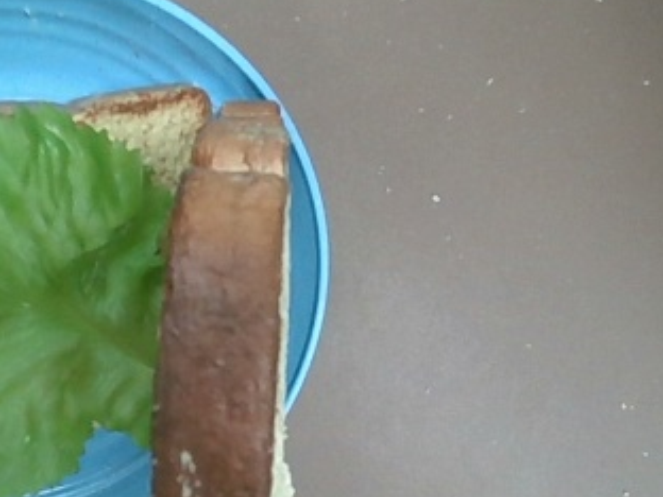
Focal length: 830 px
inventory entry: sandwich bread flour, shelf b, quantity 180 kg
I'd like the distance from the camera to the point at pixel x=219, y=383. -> Around 0.114 m
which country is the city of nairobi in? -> nairobi is in kenya.
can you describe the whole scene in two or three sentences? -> a round blue plate, partly cut off on the left, holds a leafy green lettuce leaf and some brown-crusted bread. one piece of bread is at the right side of the plate with its crust facing the camera. the surface around the plate is a plain brownish-grey with a few small pale crumbs or specks on it.
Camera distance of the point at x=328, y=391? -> Around 0.334 m
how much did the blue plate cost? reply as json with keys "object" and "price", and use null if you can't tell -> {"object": "blue plate", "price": null}
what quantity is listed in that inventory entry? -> the entry lists 180 kg.
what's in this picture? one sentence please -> a blue plate with bread slices and a green lettuce leaf on it, sitting on a brownish-grey surface.
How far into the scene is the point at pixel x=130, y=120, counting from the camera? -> Around 0.242 m
